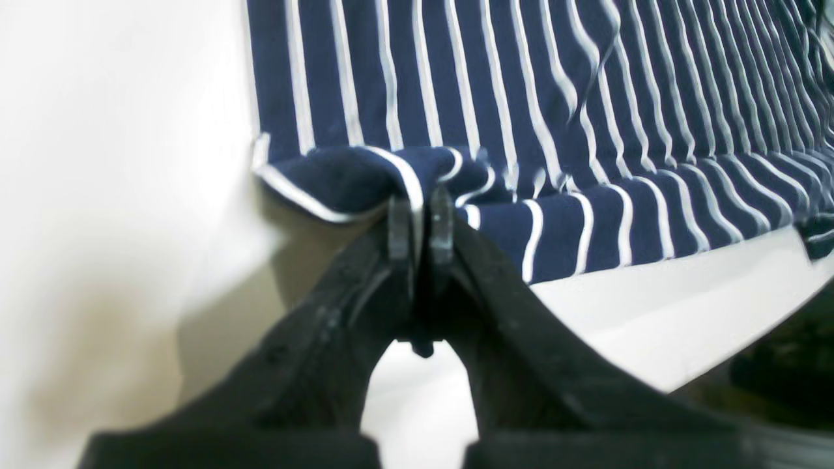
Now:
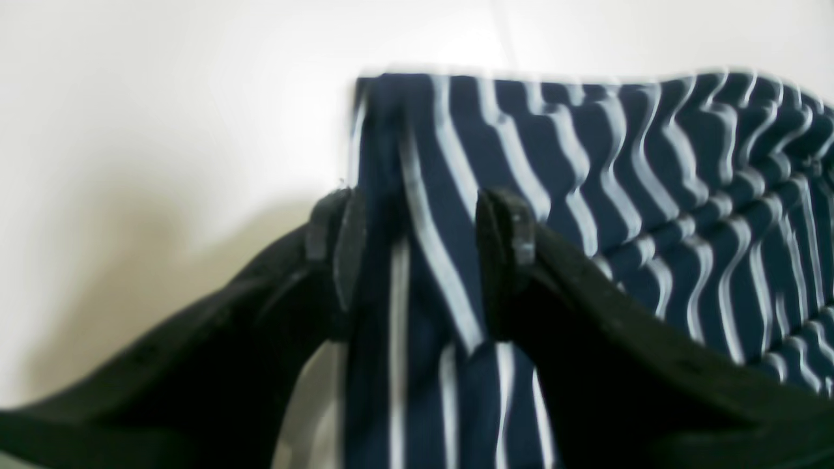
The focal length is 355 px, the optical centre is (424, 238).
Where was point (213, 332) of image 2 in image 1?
on the gripper
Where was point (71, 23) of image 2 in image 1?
out of view
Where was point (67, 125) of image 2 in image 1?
out of view
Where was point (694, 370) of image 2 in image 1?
on the gripper
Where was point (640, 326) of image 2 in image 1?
on the gripper
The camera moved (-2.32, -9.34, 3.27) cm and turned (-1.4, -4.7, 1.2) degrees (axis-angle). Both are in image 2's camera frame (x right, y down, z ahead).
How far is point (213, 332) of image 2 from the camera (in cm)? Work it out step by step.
In image 1: it moves with the camera, so can't triangulate
Depth ~ 6.2 cm
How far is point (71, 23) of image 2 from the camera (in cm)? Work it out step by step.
In image 1: out of view, so can't triangulate
Depth ~ 15.0 cm
